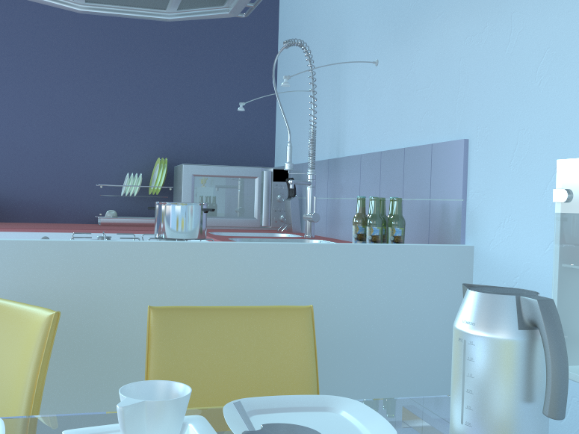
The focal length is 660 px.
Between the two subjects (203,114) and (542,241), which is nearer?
(542,241)

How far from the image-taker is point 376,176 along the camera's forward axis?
104 inches

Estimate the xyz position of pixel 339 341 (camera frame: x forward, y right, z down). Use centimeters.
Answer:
(189, 14, 35)

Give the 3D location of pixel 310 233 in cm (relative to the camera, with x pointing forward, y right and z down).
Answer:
(302, 9, 7)

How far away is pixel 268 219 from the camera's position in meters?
3.69

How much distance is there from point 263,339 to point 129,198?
105 inches

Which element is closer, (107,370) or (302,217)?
(107,370)

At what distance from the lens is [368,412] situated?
3.24 feet

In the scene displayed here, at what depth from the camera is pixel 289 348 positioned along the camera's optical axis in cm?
136

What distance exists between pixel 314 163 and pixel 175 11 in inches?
39.8

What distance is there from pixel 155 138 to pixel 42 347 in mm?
2796

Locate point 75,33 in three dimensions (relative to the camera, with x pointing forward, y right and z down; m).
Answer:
(3.72, -1.22, -1.05)

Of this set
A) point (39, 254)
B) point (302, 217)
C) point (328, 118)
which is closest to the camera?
point (39, 254)

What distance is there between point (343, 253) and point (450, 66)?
2.42 ft

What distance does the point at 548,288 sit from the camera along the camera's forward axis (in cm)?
169

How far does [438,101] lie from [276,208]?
1627mm

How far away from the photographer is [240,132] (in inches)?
159

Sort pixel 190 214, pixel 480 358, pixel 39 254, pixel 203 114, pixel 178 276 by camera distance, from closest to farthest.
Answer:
1. pixel 480 358
2. pixel 39 254
3. pixel 178 276
4. pixel 190 214
5. pixel 203 114

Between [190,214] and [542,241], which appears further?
[190,214]

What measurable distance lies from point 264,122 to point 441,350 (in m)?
2.38

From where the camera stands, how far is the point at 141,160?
152 inches

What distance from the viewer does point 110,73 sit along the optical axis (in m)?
3.79

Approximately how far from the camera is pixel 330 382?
6.17ft
